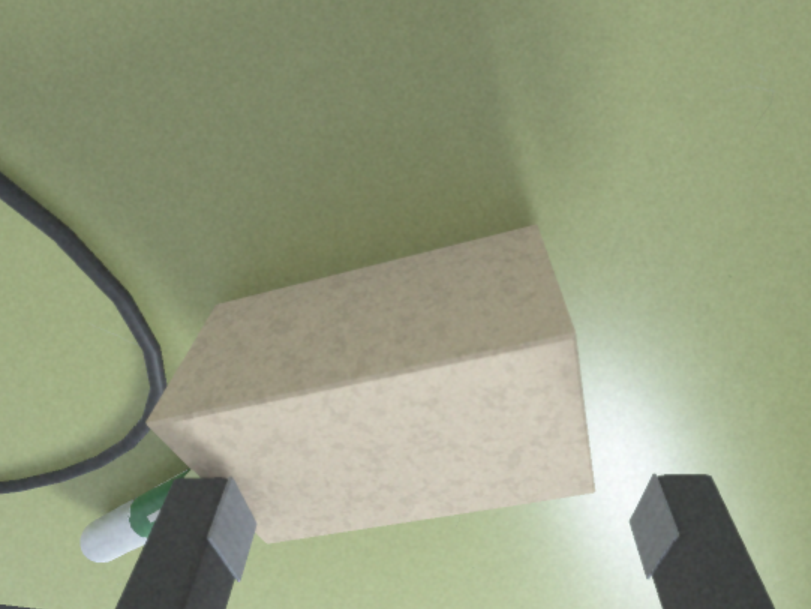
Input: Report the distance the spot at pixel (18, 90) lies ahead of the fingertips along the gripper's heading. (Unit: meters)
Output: 0.050 meters.
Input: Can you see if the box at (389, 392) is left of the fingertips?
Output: Yep.
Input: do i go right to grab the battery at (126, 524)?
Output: Nope.
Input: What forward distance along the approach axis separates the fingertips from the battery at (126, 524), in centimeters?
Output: 2.9 centimeters.
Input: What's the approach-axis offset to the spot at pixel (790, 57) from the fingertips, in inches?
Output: 2.0 inches.
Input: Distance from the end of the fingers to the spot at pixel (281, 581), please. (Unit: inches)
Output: 7.0 inches.
